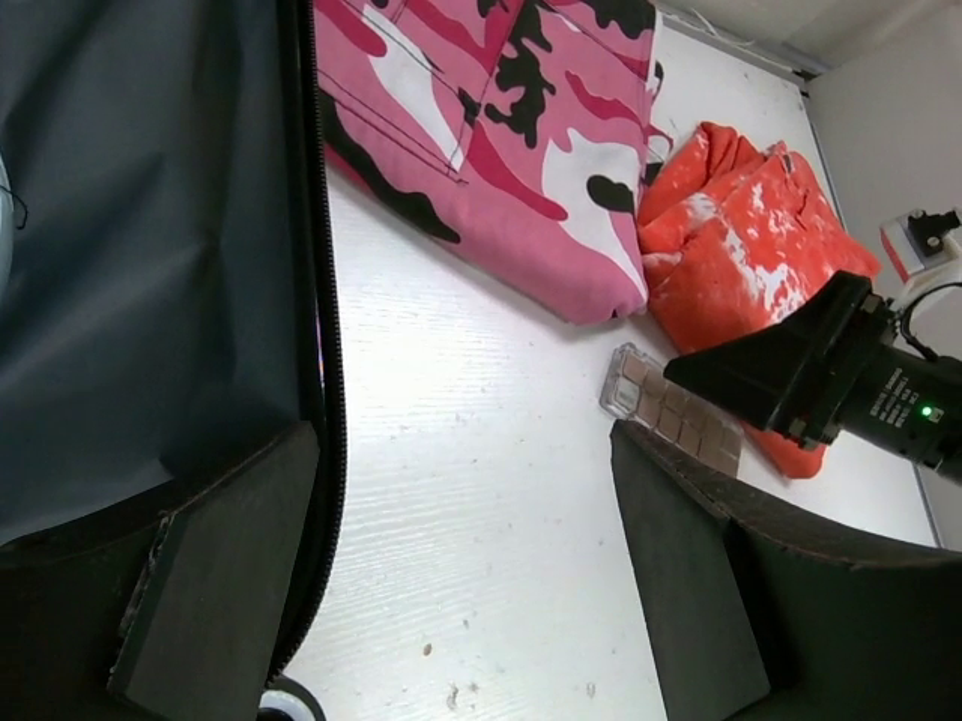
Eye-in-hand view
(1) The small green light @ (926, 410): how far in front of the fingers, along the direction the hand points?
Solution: 96 millimeters in the pointing direction.
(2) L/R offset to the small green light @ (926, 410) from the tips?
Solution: 242 millimeters right, approximately.
